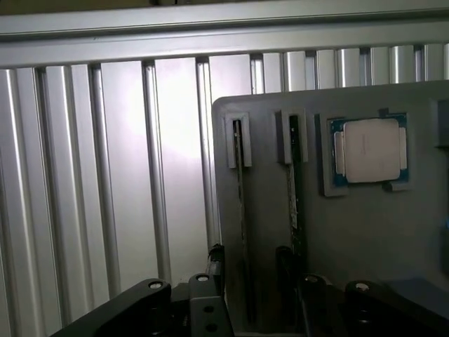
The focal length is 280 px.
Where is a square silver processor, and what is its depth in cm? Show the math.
Location: (372, 145)
Opposite edges: (335, 152), (405, 149)
Span in the image = sqrt((405 - 335)^2 + (152 - 149)^2) = 70 px
Actual span ≈ 4.8 cm
Depth = focal length * actual span / span in the image = 280 * 4.8 / 70 = 19.2 cm
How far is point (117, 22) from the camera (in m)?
0.198
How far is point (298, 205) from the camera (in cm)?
18.8
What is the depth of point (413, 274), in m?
0.205
